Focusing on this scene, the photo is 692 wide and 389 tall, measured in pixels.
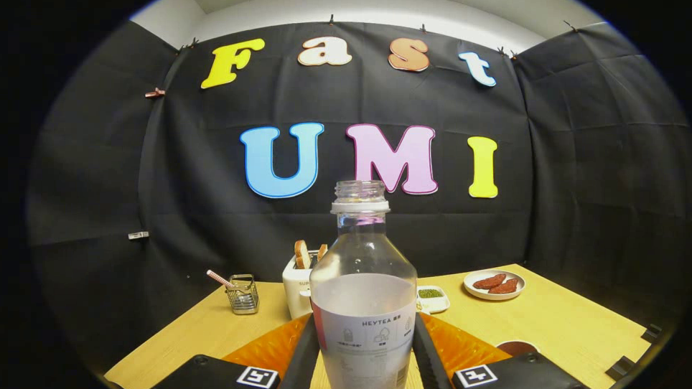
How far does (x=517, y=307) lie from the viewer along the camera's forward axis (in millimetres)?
425

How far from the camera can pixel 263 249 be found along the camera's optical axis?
0.79 m

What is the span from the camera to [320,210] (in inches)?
32.14

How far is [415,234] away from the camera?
0.84 meters

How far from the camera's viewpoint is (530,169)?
0.94 m

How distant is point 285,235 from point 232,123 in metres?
0.53

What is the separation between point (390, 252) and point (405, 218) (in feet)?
2.47

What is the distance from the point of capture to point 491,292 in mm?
516

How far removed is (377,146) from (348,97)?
0.853ft

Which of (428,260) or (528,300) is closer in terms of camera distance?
(528,300)

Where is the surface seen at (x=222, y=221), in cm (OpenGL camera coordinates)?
(-45.4, -10.0, -77.6)

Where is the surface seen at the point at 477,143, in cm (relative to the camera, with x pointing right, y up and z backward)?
(56.1, 26.9, -89.1)

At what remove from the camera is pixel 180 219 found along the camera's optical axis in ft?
2.51

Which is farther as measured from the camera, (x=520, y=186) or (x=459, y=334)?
(x=520, y=186)

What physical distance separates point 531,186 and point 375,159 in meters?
0.84

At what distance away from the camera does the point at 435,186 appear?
2.812 feet

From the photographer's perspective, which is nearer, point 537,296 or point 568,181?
point 537,296

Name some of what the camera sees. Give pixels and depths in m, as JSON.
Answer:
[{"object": "tan table", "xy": [550, 324], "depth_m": 0.304}]
